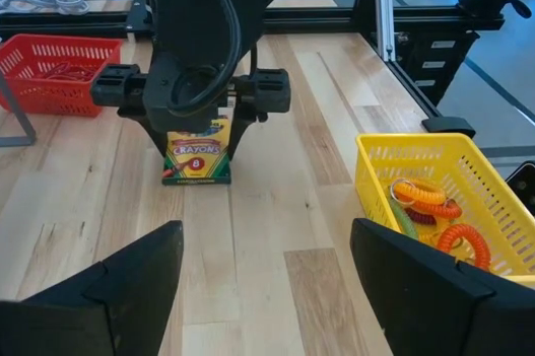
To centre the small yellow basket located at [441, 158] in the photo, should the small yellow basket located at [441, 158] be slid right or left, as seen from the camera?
left
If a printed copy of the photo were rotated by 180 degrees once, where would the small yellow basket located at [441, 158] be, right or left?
left
